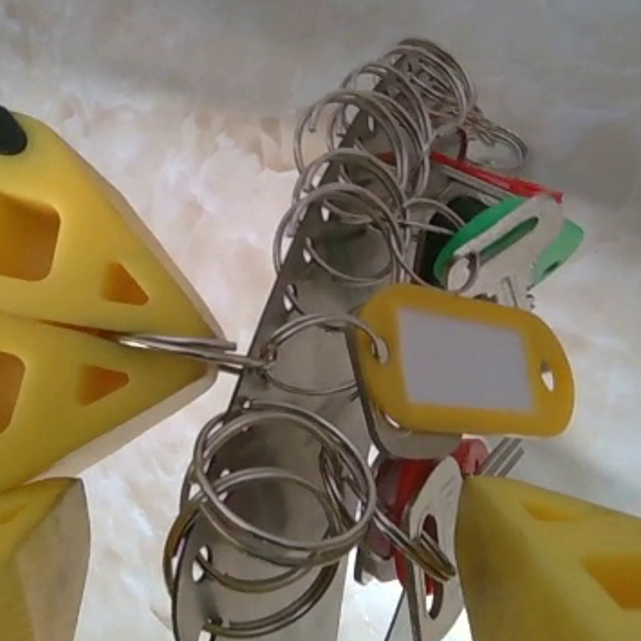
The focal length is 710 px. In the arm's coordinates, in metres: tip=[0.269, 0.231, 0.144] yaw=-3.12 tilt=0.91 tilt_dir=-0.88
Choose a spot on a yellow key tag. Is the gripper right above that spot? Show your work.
Yellow key tag: at (473, 365)
Where the gripper would land: (569, 448)
Gap right in the image ≈ 0.016 m (measured parallel to the ground, though from here the point appears left of the landing spot)
Gap up in the image ≈ 0.019 m
Image right, in the arm's axes = (cos(yaw), sin(yaw)) = (cos(-3.12), sin(-3.12)) = (-1.000, -0.022)
Image up, in the arm's axes = (-sin(yaw), cos(yaw)) = (0.022, -1.000)
Move = gap right × image right + gap up × image up = 0.016 × (-1.000, -0.022) + 0.019 × (0.022, -1.000) = (-0.016, -0.019) m
Goal = tip + move = (0.269, 0.231) + (-0.016, -0.019) = (0.253, 0.212) m
Length of the move = √((-0.016)² + (-0.019)²) = 0.025 m
Lined up (within 0.02 m)? 0.025 ≥ 0.02, so no
